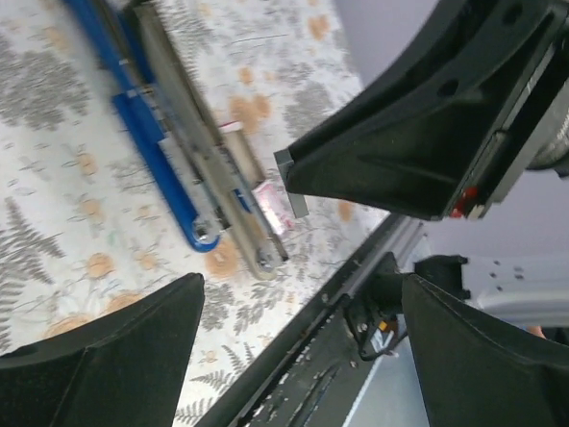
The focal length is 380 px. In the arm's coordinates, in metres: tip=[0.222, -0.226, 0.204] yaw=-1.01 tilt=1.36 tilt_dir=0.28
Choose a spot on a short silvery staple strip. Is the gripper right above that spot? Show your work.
Short silvery staple strip: pixel (299, 206)
Going straight down, the gripper lands at: (82, 314)
Gap right in the picture ~ 0.017 m
Gap up in the picture ~ 0.040 m
Picture right, in the arm's axes = (cos(yaw), sin(yaw)) = (cos(-1.01), sin(-1.01)) = (0.532, -0.847)
Picture up, in the arm's axes = (-sin(yaw), cos(yaw)) = (0.847, 0.532)
Move = gap right * picture right + gap up * picture up = 0.017 * (0.532, -0.847) + 0.040 * (0.847, 0.532) = (0.043, 0.007) m
Goal = tip + move = (0.222, -0.226) + (0.043, 0.007) = (0.265, -0.219) m
Distance to move = sqrt(0.043**2 + 0.007**2) = 0.044 m
Lined up (within 0.02 m)? 0.044 >= 0.02, so no
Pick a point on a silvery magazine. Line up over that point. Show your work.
Silvery magazine: pixel (207, 159)
Going straight down, the gripper lands at: (82, 314)
Gap right in the picture ~ 0.071 m
Gap up in the picture ~ 0.148 m
Picture right, in the arm's axes = (cos(yaw), sin(yaw)) = (cos(-1.01), sin(-1.01)) = (0.532, -0.847)
Picture up, in the arm's axes = (-sin(yaw), cos(yaw)) = (0.847, 0.532)
Move = gap right * picture right + gap up * picture up = 0.071 * (0.532, -0.847) + 0.148 * (0.847, 0.532) = (0.163, 0.019) m
Goal = tip + move = (0.222, -0.226) + (0.163, 0.019) = (0.385, -0.207) m
Distance to move = sqrt(0.163**2 + 0.019**2) = 0.164 m
Already lined up (within 0.02 m)? 0.164 >= 0.02, so no
